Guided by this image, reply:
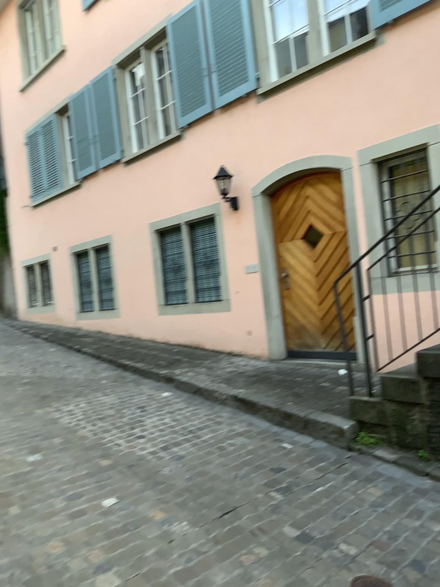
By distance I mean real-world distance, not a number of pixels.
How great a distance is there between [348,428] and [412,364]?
68cm

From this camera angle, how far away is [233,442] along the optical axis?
3.73 meters

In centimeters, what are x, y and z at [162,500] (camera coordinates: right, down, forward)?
(-34, 123, 289)

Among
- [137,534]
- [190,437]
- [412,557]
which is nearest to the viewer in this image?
[412,557]

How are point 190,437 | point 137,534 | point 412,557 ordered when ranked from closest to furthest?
point 412,557, point 137,534, point 190,437

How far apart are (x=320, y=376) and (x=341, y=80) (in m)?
2.93

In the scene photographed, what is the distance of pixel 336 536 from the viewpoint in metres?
2.53

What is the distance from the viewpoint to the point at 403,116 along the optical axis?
4.41 meters

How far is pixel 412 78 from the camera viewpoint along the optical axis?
14.2 feet

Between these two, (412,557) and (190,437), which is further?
(190,437)

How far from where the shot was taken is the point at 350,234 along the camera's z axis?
4910 mm

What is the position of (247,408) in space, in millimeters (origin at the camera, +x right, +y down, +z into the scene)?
(238, 1038, 4379)

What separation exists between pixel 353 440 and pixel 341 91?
3.34 m

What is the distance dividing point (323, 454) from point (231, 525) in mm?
1112

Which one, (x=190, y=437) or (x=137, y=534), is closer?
(x=137, y=534)

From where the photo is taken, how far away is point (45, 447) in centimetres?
366

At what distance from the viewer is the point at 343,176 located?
4.94m

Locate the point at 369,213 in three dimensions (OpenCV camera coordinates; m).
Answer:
(1.43, -0.76, 4.75)

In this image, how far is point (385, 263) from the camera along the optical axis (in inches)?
177

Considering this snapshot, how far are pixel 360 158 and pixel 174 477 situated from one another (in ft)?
11.0

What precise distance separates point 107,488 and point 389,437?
1961 mm

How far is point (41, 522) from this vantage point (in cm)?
266

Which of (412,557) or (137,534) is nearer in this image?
(412,557)
